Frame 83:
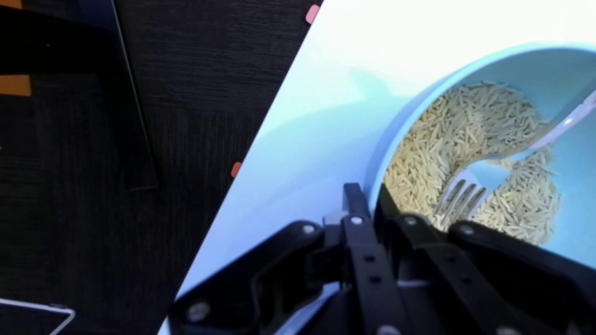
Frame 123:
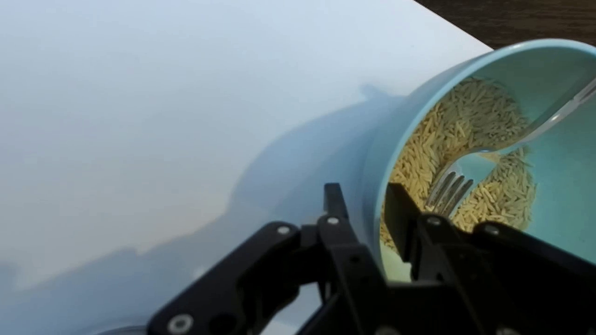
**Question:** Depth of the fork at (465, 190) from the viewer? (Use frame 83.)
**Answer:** about 21.0 centimetres

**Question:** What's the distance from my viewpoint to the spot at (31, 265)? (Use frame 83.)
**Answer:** about 90.2 centimetres

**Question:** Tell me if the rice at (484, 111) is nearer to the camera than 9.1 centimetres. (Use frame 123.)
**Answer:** no

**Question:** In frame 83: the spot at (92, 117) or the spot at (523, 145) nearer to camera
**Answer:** the spot at (523, 145)

